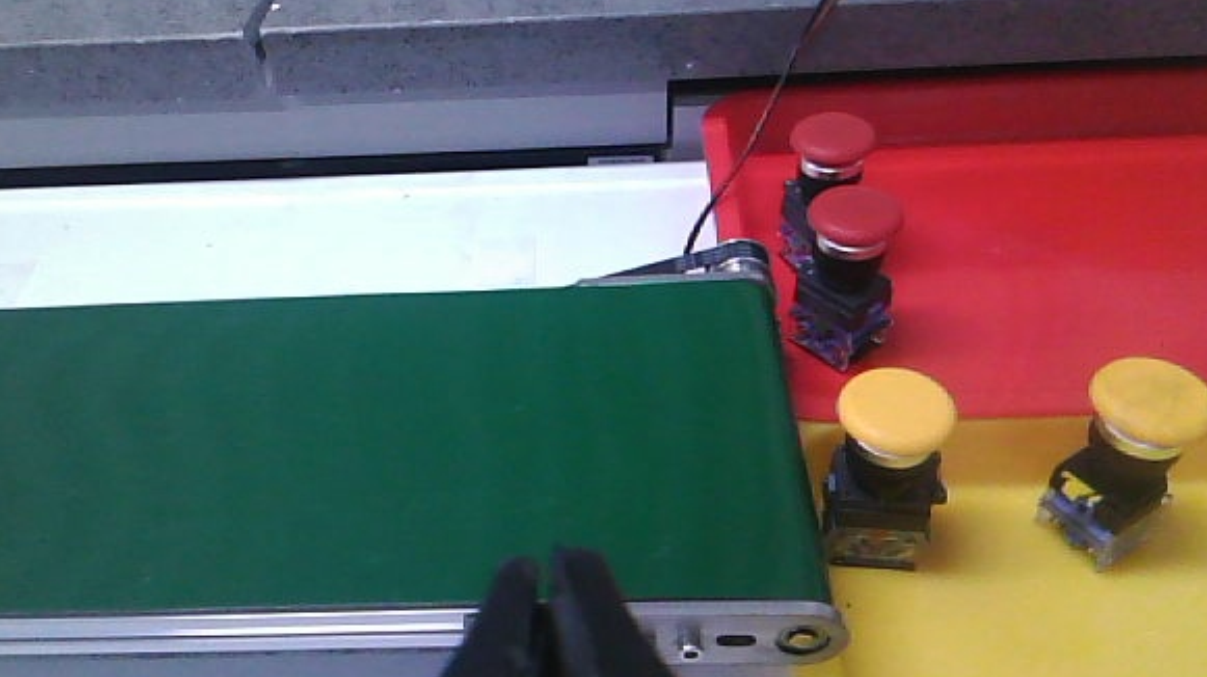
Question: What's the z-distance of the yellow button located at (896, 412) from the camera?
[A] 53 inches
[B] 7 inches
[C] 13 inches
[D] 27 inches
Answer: [C]

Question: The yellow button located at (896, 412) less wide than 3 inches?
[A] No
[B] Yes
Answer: [B]

